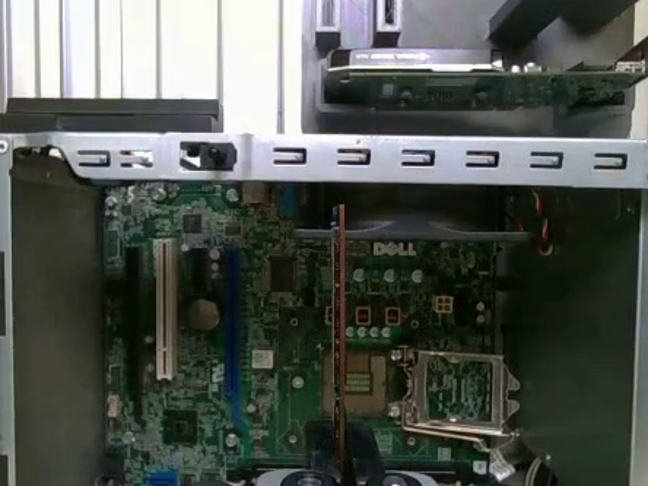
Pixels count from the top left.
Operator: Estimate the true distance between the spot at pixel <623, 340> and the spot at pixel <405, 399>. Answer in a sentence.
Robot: It comes to 0.156 metres.
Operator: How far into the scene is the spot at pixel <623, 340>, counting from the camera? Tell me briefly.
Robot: About 0.227 metres.
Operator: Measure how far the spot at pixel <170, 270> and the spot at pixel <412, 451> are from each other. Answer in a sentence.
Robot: It's about 0.189 metres.
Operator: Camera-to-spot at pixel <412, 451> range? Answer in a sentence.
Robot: It's 0.362 metres away.
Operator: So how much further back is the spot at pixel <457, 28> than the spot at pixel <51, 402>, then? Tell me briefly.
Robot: Looks like 0.073 metres.
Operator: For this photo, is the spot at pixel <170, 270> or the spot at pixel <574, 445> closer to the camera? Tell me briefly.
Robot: The spot at pixel <574, 445>, I think.
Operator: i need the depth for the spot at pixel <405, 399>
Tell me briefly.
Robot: Roughly 0.356 metres from the viewpoint.
